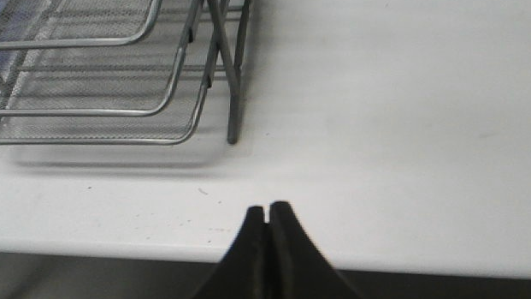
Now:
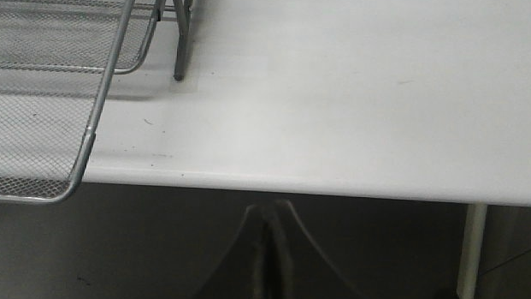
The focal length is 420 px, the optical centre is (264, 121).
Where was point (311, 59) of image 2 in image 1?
[374, 113]
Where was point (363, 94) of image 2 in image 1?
[439, 151]
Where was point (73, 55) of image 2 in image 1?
[126, 123]
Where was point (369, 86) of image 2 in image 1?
[445, 141]
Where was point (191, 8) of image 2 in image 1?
[241, 67]
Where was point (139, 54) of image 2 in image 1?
[191, 123]
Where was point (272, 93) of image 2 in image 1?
[333, 154]
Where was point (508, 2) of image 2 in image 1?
out of view
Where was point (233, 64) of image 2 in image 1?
[289, 123]
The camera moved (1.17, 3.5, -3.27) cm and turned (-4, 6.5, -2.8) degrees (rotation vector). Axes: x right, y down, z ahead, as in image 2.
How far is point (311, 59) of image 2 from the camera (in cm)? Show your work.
Match in image 1: (374, 113)
Lens distortion: small
With the camera's turn undone = (374, 113) rotated by (4, -6.5, 2.8) degrees = (326, 88)
Disparity in y = 88 - 59 = 29 px
Pixels from centre = 88 - 121 = -33 px
Depth = (focal length × move down - pixels from centre × move ahead) / disparity = (420 × 3.5 - (-33) × (-3.27)) / 29 = (1470 - 107.91) / 29 = 1362.09 / 29 = 47.0 cm
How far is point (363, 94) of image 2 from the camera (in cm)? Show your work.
Match in image 1: (439, 151)
Lens distortion: small
With the camera's turn undone = (439, 151) rotated by (4, -6.5, 2.8) degrees = (384, 128)
Disparity in y = 128 - 94 = 34 px
Pixels from centre = 128 - 121 = 7 px
Depth = (focal length × move down - pixels from centre × move ahead) / disparity = (420 × 3.5 - 7 × (-3.27)) / 34 = (1470 - (-22.89)) / 34 = 1492.89 / 34 = 43.9 cm
